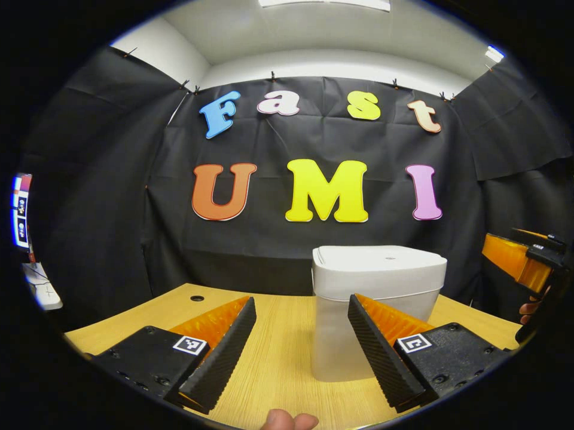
real distance the garbage bin near (378, 294) to the surface at (169, 186) (inches)	35.3
measured depth of the garbage bin near (378, 294) (inches)	7.3
depth at the surface at (189, 118) (inches)	32.8
the surface at (197, 120) distance from viewpoint (inches)	33.2
farthest of the surface at (252, 196) and the surface at (307, 362)	surface at (252, 196)
est. distance the surface at (252, 196) to the surface at (307, 362) (inches)	26.8
the surface at (347, 288) distance from the surface at (237, 219) (inches)	24.8
farthest of the surface at (347, 288) and the surface at (169, 186)	surface at (169, 186)
